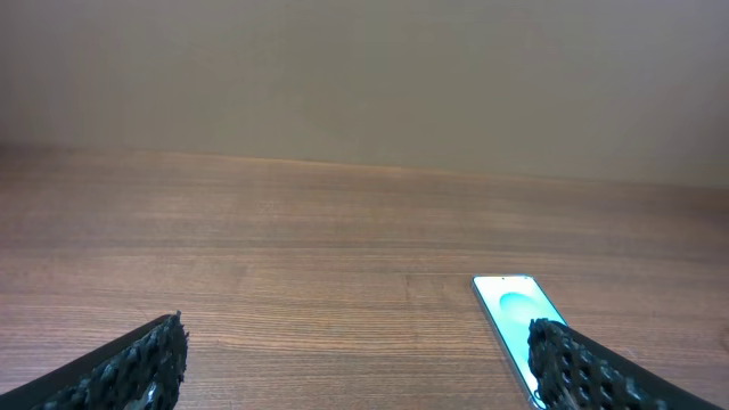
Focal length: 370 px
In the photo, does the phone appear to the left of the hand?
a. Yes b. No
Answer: b. No
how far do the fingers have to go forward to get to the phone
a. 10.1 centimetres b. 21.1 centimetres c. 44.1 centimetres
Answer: b. 21.1 centimetres
